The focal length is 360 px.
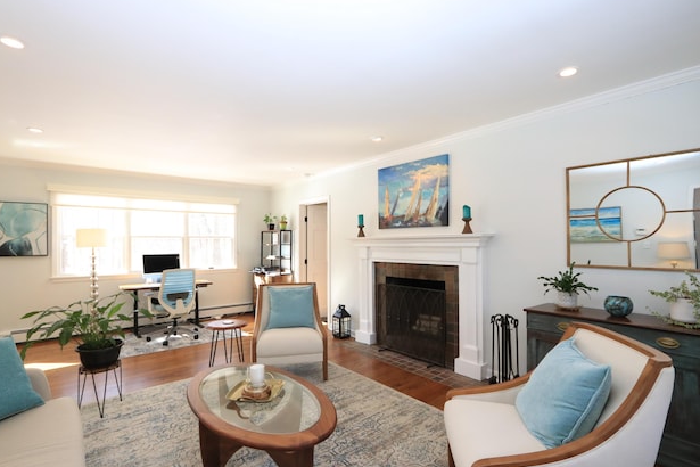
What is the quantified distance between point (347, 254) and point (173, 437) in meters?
3.21

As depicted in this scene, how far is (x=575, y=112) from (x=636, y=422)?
2482 millimetres

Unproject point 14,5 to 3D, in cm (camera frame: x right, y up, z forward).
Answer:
(-160, 108, 174)

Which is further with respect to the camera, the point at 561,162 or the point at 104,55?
the point at 561,162

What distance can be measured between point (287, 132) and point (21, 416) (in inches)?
114

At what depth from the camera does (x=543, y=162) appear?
3.11 meters

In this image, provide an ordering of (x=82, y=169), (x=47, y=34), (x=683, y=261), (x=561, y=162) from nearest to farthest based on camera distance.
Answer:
1. (x=47, y=34)
2. (x=683, y=261)
3. (x=561, y=162)
4. (x=82, y=169)

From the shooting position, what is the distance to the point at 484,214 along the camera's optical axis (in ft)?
11.7

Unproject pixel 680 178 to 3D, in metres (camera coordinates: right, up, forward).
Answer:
(2.24, 0.37, 2.41)

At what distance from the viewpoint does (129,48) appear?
2125mm

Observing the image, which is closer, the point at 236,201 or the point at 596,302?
the point at 596,302

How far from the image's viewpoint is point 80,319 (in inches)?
101

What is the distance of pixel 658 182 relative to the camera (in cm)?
250

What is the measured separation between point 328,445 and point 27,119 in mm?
3798

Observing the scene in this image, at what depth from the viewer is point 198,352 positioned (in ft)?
14.5

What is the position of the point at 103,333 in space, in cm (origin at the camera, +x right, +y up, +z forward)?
(-181, -73, 264)

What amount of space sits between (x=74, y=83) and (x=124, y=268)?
3.86m

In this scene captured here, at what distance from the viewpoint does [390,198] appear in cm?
451

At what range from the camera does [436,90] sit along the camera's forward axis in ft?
8.89

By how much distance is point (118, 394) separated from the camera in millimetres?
3134

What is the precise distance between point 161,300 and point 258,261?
2407 millimetres

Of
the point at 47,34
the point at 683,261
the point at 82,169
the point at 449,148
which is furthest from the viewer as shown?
the point at 82,169

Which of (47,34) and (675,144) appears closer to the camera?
(47,34)
